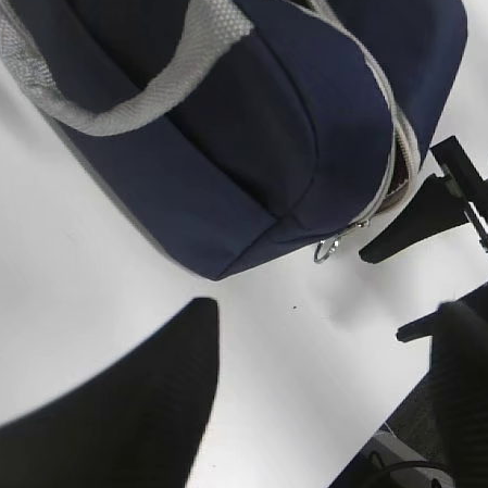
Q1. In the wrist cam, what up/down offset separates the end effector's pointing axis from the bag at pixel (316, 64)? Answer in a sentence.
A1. In the gripper's frame, the bag at pixel (316, 64) sits relative to its pointing line, up or down, at 56 millimeters up.

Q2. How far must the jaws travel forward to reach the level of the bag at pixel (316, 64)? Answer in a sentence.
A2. The along-axis distance from the fingertips to the bag at pixel (316, 64) works out to 67 millimeters.

